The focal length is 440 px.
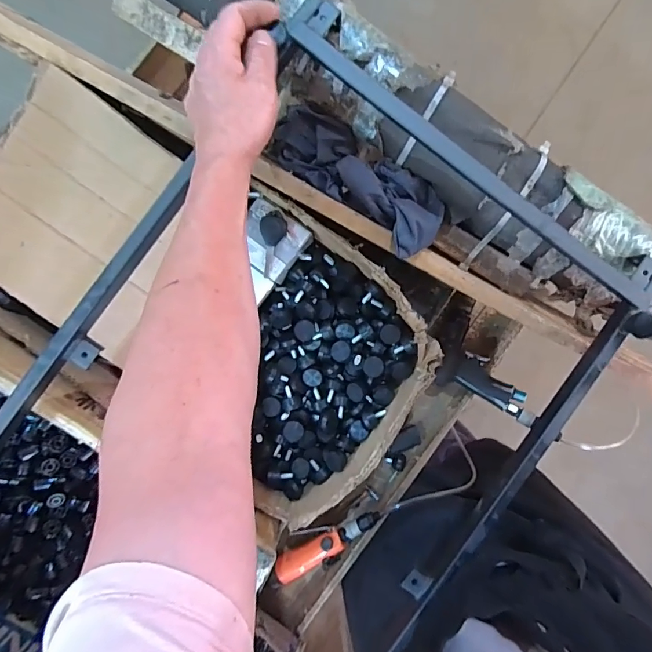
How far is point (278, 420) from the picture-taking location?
62.9cm

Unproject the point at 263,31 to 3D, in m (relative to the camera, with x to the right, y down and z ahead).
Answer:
(-0.057, -0.275, 0.410)

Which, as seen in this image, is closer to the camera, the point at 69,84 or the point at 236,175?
the point at 236,175

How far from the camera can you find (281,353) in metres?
0.63

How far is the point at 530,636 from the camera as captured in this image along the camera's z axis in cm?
32.2

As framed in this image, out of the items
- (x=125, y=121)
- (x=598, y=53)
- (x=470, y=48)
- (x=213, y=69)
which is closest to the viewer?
(x=213, y=69)

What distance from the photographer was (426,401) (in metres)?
0.74

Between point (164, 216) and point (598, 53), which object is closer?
point (164, 216)

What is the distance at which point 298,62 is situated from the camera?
1.620ft

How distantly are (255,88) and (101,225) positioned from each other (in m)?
0.28

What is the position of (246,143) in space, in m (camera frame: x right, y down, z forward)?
(-0.069, -0.162, 0.394)

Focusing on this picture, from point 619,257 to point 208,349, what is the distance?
47.4 centimetres

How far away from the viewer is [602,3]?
143.1 cm

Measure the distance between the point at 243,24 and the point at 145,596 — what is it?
0.44m

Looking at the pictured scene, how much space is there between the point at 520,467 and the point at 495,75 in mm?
1656

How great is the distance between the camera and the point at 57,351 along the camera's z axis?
0.47 metres

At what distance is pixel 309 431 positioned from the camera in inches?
24.89

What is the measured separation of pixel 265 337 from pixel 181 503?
0.38m

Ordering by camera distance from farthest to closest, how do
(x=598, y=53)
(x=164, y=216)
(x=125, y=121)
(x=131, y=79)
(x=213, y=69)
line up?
1. (x=598, y=53)
2. (x=131, y=79)
3. (x=125, y=121)
4. (x=164, y=216)
5. (x=213, y=69)

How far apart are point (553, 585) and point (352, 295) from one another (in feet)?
1.29

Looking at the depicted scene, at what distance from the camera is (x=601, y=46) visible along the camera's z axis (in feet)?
4.59

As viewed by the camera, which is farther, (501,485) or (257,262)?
(257,262)

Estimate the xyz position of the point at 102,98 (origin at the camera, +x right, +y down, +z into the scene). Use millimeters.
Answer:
(-247, -254, 507)
